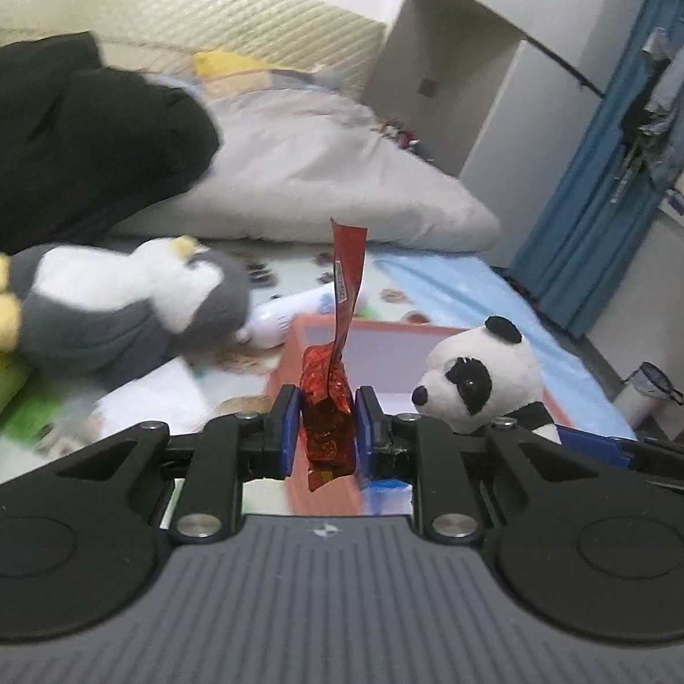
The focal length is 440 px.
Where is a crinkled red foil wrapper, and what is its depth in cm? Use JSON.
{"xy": [327, 393], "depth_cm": 14.0}
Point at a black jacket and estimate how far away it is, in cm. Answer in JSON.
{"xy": [14, 147], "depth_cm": 44.4}
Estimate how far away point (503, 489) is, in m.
0.077
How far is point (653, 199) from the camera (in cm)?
169.6
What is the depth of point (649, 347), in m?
1.827
